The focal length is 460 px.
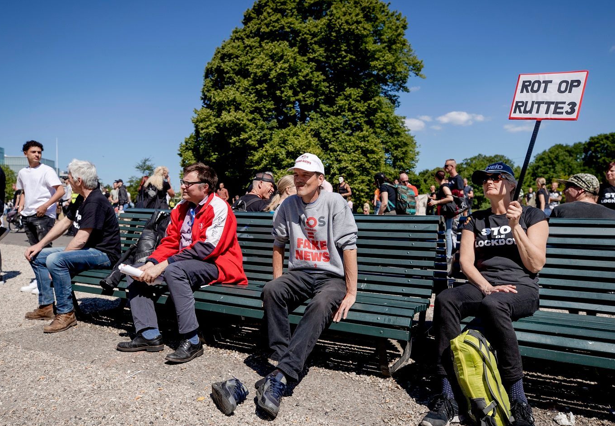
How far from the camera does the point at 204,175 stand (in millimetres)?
4610

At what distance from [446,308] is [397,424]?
0.89 meters

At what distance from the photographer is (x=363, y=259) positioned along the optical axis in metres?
4.50

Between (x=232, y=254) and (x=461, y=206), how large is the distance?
21.9ft

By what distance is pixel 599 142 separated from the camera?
66714 mm

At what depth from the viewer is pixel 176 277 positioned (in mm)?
4134

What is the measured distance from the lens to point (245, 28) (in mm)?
26063

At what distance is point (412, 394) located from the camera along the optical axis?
11.4 feet

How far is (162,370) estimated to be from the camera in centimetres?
387

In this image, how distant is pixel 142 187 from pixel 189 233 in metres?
4.77

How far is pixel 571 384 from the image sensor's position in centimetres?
367

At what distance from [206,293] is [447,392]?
222 cm

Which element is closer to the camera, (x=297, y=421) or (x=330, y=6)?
(x=297, y=421)

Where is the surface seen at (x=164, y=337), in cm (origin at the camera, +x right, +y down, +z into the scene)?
(-148, 129, 478)

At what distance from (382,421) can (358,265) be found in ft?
5.58

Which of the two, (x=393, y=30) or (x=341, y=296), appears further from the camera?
(x=393, y=30)

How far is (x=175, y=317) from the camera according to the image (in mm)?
5212

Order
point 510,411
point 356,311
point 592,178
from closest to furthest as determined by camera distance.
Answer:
point 510,411, point 356,311, point 592,178

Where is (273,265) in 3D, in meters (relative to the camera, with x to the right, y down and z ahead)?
(-0.31, 0.49, 4.27)

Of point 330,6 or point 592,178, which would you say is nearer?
point 592,178

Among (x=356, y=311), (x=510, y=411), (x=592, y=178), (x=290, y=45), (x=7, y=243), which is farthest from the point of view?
(x=290, y=45)

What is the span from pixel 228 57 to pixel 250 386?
24753mm

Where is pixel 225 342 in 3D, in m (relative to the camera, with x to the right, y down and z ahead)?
(-0.82, 1.29, 4.63)
